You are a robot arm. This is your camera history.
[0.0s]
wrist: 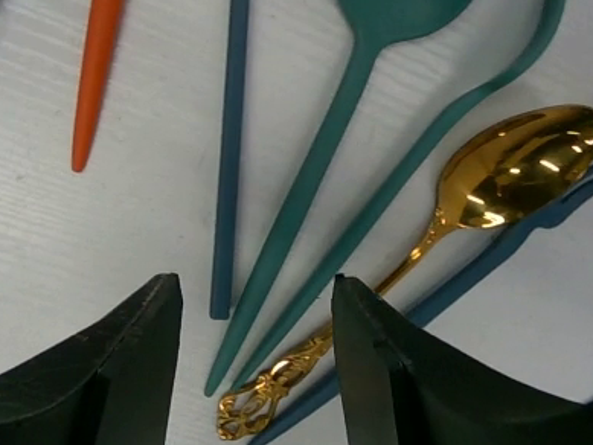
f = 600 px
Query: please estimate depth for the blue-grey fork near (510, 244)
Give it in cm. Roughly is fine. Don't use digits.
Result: twenty centimetres
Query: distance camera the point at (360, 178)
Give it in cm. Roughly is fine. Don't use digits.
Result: nineteen centimetres
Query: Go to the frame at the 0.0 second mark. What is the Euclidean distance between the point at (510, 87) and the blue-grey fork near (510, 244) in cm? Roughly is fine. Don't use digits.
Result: five centimetres
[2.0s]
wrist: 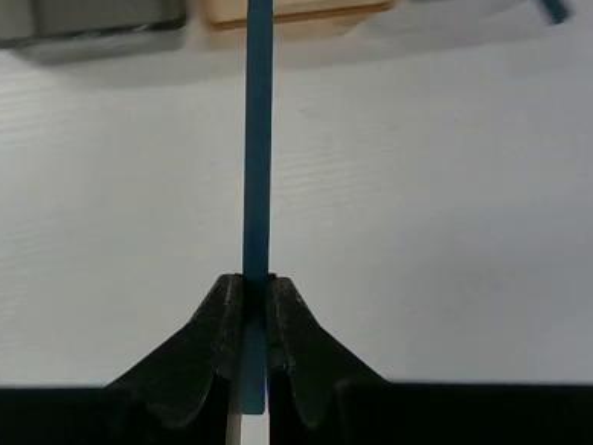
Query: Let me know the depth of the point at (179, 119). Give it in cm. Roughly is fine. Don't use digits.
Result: twenty-nine centimetres
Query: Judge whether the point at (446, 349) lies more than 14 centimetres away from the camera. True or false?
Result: true
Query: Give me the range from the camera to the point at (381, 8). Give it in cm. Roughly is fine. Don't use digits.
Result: twenty-four centimetres
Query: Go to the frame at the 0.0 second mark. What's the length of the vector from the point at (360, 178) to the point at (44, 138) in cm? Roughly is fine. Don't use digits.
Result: ten centimetres
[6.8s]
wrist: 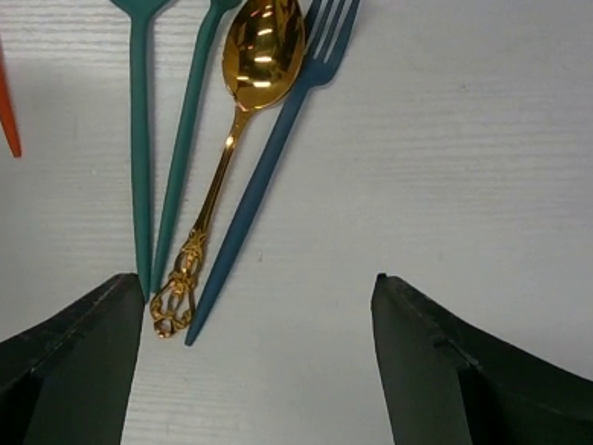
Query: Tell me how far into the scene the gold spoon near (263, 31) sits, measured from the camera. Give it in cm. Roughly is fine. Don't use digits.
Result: twenty-four centimetres
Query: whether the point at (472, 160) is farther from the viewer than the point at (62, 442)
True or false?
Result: true
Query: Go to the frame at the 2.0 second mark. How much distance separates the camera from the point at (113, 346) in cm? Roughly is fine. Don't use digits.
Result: thirty centimetres
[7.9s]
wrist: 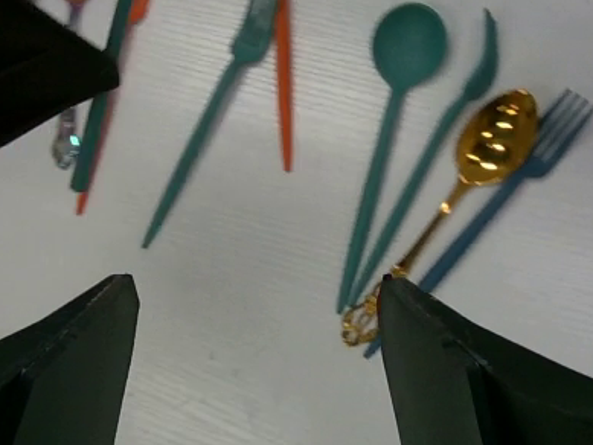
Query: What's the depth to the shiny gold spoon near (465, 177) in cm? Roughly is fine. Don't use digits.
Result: thirty-three centimetres
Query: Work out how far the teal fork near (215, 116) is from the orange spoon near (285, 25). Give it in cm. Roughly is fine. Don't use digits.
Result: seven centimetres
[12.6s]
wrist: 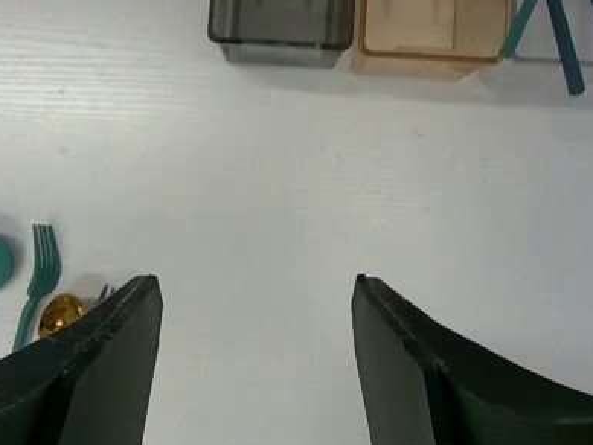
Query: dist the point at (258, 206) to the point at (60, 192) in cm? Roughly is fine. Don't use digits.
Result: thirteen centimetres
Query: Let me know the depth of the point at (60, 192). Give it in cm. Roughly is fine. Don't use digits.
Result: thirty-nine centimetres
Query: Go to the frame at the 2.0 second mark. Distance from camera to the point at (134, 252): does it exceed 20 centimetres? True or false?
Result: true
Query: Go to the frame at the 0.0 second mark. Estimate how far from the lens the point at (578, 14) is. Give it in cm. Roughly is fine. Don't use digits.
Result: eighteen centimetres
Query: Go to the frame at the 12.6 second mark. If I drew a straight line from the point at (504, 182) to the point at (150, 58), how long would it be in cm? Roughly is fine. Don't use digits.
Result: twenty-four centimetres
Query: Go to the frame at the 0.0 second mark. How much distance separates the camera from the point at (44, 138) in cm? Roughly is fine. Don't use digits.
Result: seventeen centimetres
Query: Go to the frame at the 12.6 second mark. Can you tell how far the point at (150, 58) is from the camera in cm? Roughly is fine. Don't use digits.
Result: thirty-nine centimetres
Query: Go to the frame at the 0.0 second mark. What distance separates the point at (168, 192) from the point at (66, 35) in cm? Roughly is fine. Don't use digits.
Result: five centimetres
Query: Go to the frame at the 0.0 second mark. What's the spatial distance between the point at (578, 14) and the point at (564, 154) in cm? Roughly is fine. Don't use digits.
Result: five centimetres
